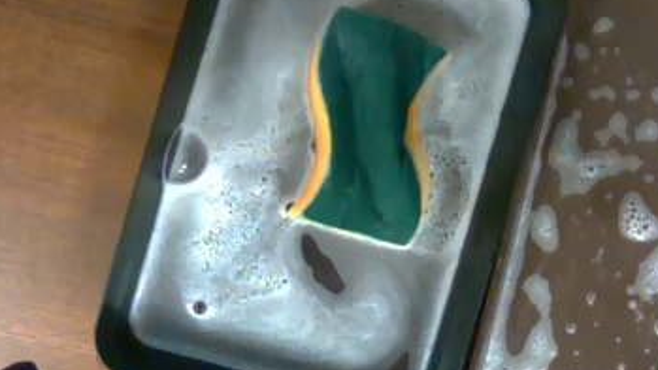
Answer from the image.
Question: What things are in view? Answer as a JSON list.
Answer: ["green and yellow sponge", "dark-rimmed tray with soapy water", "brown surface with suds", "wooden surface"]

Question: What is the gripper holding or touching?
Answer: Nothing that can be seen

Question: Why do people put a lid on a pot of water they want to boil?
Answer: The lid traps heat, so the water boils sooner.

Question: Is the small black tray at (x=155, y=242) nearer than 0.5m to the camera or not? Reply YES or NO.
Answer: YES.

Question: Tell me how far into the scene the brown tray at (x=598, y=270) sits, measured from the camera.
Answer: 0.357m.

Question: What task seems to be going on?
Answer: Something seems to be getting washed or wiped with soapy water.

